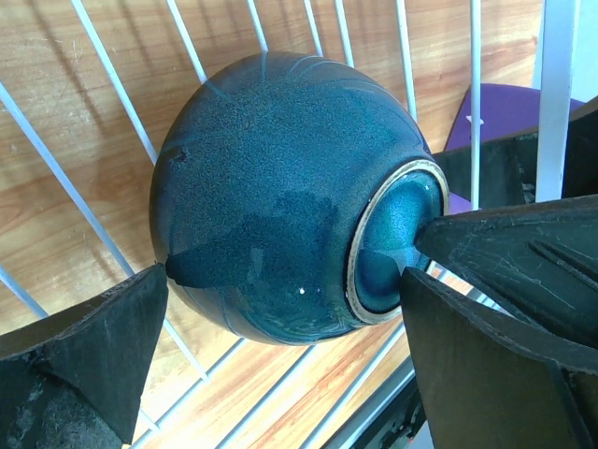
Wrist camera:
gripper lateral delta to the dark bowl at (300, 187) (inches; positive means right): +0.2
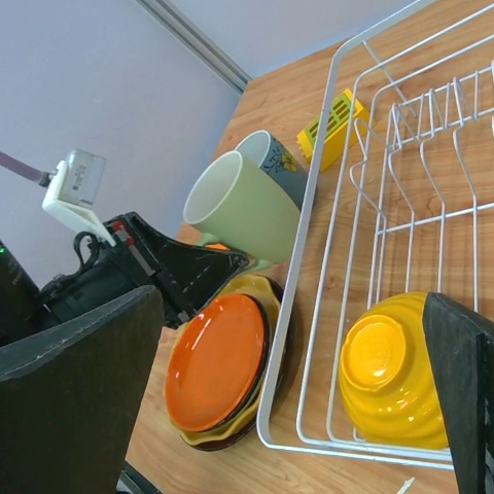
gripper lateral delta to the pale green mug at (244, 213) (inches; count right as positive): -2.0
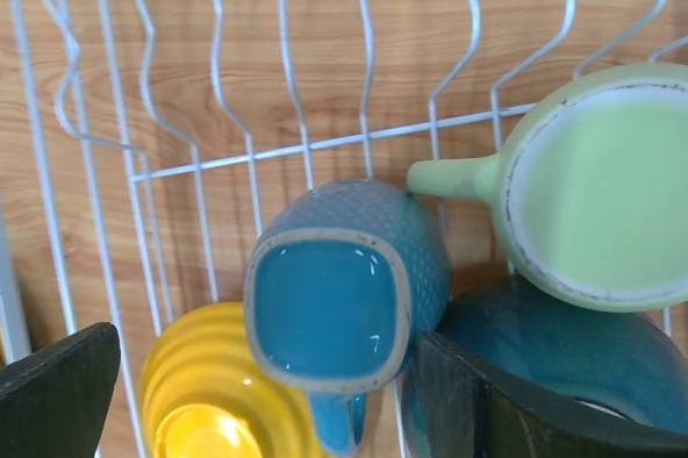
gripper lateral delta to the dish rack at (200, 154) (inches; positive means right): -1.7
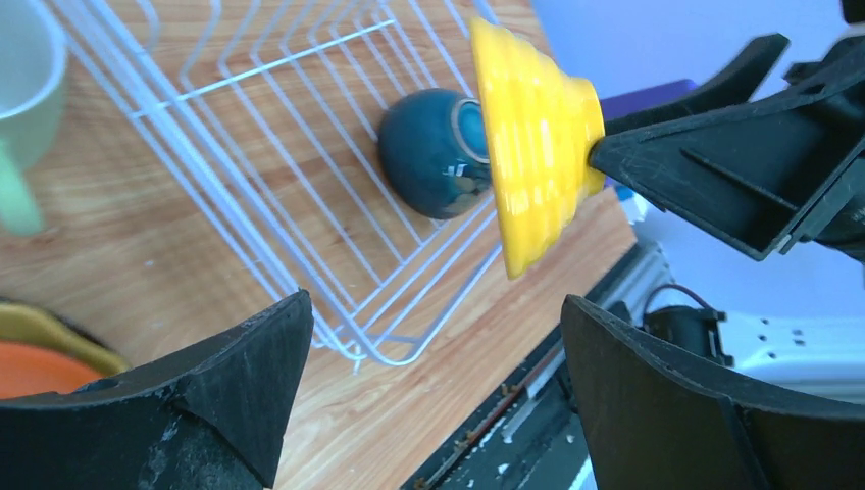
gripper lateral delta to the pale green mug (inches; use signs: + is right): -7.0
